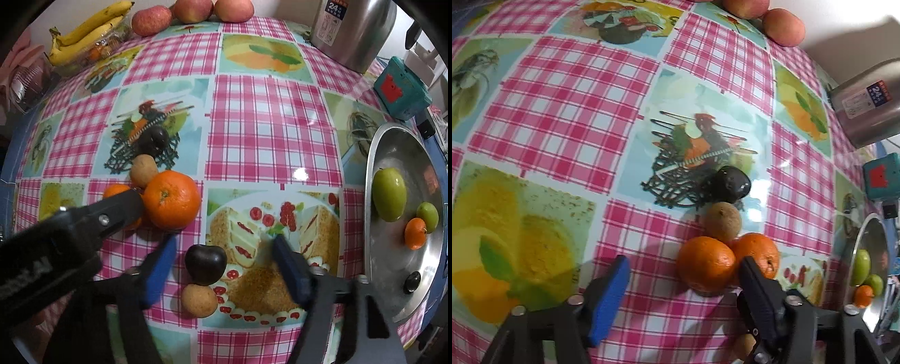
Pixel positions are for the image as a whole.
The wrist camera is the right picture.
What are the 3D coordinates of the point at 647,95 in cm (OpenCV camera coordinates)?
(-2.2, -6.8, 15.4)

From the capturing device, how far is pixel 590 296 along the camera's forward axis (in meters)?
0.07

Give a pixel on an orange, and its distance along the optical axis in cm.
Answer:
(707, 263), 10.5 cm

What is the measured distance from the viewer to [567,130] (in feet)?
0.42

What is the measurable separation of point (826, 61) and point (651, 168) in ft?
1.44

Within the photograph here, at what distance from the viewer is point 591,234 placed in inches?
4.68

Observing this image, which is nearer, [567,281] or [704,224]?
[567,281]

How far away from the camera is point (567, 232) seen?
114mm

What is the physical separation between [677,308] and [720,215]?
7.0 centimetres

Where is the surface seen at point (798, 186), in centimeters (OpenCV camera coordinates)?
(12.4, 0.2, 18.9)

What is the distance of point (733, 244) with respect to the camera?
5.15 inches

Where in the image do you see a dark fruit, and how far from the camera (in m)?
(728,184), 0.138 m

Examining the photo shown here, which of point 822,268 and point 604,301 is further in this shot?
point 822,268

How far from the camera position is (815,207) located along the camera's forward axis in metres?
0.19

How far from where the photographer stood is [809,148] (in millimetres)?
212

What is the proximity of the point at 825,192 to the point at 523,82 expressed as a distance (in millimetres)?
326

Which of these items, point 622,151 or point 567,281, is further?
point 622,151

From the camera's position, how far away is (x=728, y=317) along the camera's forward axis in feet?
0.44

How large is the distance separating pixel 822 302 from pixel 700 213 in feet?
0.64

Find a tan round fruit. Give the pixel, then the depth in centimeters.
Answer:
(723, 221), 12.8 centimeters
